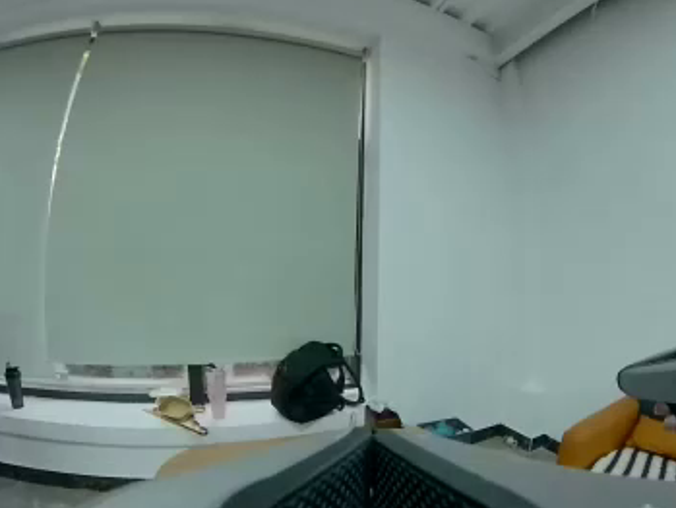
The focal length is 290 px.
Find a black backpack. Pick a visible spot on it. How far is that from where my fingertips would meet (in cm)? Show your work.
Where the fingertips would meet: at (386, 426), depth ≈ 11.0 cm
Black backpack: at (308, 392), depth ≈ 131.2 cm
Forward = object depth - fingertip depth = 131.2 - 11.0 = 120.2 cm
Right of the fingertips ≈ -27.7 cm
Down from the fingertips ≈ 41.7 cm
Straight-line distance = √(forward² + right² + down²) = √(120.2² + (-27.7)² + 41.7²) = 130.2 cm
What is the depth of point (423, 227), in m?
1.566
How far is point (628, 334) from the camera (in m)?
1.213
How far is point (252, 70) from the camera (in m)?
1.400
